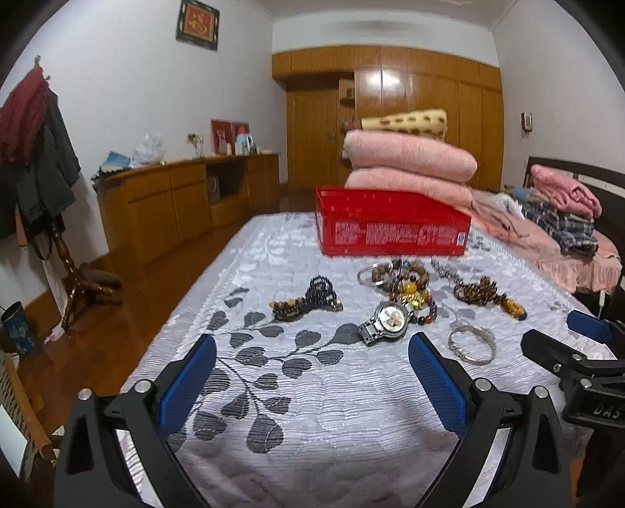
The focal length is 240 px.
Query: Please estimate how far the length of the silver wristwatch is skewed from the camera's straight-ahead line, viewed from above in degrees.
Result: About 71 degrees
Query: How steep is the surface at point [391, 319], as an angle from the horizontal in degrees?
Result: About 34 degrees
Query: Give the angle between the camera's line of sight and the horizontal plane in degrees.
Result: About 23 degrees
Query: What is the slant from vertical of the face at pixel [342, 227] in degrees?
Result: About 1 degree
